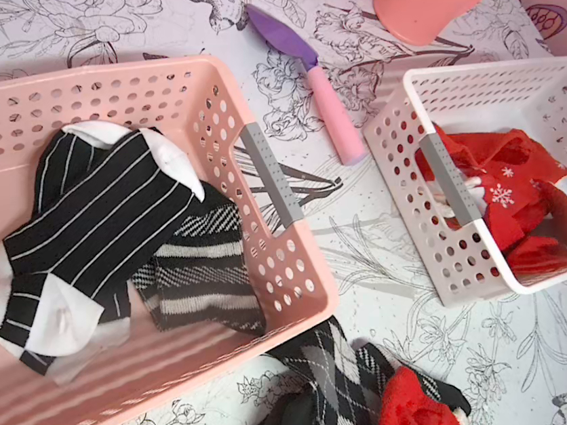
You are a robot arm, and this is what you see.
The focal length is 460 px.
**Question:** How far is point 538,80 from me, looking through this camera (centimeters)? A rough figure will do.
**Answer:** 61

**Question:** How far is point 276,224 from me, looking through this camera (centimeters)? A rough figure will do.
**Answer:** 42

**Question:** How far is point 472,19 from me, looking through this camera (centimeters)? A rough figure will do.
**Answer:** 72

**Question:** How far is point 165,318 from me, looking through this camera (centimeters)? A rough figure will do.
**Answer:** 32

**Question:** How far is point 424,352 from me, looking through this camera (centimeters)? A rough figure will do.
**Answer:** 44

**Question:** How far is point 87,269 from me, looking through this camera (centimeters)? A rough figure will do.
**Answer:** 31

